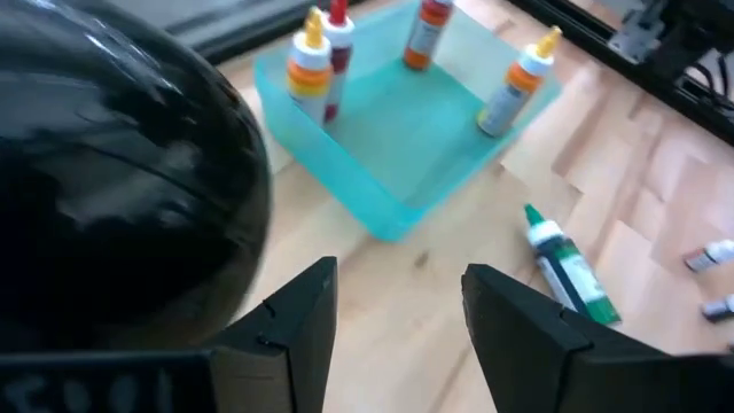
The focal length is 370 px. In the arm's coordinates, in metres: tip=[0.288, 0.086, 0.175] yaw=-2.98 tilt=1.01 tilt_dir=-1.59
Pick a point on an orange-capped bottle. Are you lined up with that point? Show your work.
Orange-capped bottle: pixel (529, 70)
Spot straight below the gripper: (316, 387)
Gap right in the image ≈ 0.157 m
Gap up in the image ≈ 0.256 m
Image right, in the arm's axes = (cos(yaw), sin(yaw)) = (cos(-2.98), sin(-2.98)) = (-0.987, -0.161)
Image up, in the arm's axes = (-sin(yaw), cos(yaw)) = (0.161, -0.987)
Move = gap right × image right + gap up × image up = 0.157 × (-0.987, -0.161) + 0.256 × (0.161, -0.987) = (-0.114, -0.278) m
Target = tip + move = (0.288, 0.086) + (-0.114, -0.278) = (0.174, -0.192) m
Length of the move = √((-0.114)² + (-0.278)²) = 0.300 m
Lined up (within 0.02 m)? 0.300 ≥ 0.02, so no
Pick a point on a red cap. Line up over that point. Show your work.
Red cap: pixel (340, 18)
Spot straight below the gripper: (316, 387)
Gap right in the image ≈ -0.021 m (measured parallel to the ground, though from here the point appears right of the landing spot)
Gap up in the image ≈ 0.238 m
Image right, in the arm's axes = (cos(yaw), sin(yaw)) = (cos(-2.98), sin(-2.98)) = (-0.987, -0.161)
Image up, in the arm's axes = (-sin(yaw), cos(yaw)) = (0.161, -0.987)
Move = gap right × image right + gap up × image up = -0.021 × (-0.987, -0.161) + 0.238 × (0.161, -0.987) = (0.059, -0.232) m
Target = tip + move = (0.288, 0.086) + (0.059, -0.232) = (0.347, -0.146) m
Length of the move = √(0.059² + (-0.232)²) = 0.239 m
Lined up before moving (within 0.02 m)? 0.239 ≥ 0.02, so no
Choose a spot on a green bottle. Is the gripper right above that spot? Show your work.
Green bottle: pixel (567, 270)
Spot straight below the gripper: (316, 387)
Gap right in the image ≈ 0.192 m
Gap up in the image ≈ 0.090 m
Image right, in the arm's axes = (cos(yaw), sin(yaw)) = (cos(-2.98), sin(-2.98)) = (-0.987, -0.161)
Image up, in the arm's axes = (-sin(yaw), cos(yaw)) = (0.161, -0.987)
Move = gap right × image right + gap up × image up = 0.192 × (-0.987, -0.161) + 0.090 × (0.161, -0.987) = (-0.175, -0.120) m
Target = tip + move = (0.288, 0.086) + (-0.175, -0.120) = (0.113, -0.034) m
Length of the move = √((-0.175)² + (-0.120)²) = 0.212 m
Lined up (within 0.02 m)? 0.212 ≥ 0.02, so no
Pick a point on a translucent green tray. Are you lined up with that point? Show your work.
Translucent green tray: pixel (404, 147)
Spot straight below the gripper: (316, 387)
Gap right in the image ≈ 0.066 m
Gap up in the image ≈ 0.220 m
Image right, in the arm's axes = (cos(yaw), sin(yaw)) = (cos(-2.98), sin(-2.98)) = (-0.987, -0.161)
Image up, in the arm's axes = (-sin(yaw), cos(yaw)) = (0.161, -0.987)
Move = gap right × image right + gap up × image up = 0.066 × (-0.987, -0.161) + 0.220 × (0.161, -0.987) = (-0.030, -0.228) m
Target = tip + move = (0.288, 0.086) + (-0.030, -0.228) = (0.258, -0.142) m
Length of the move = √((-0.030)² + (-0.228)²) = 0.230 m
Lined up (within 0.02 m)? 0.230 ≥ 0.02, so no
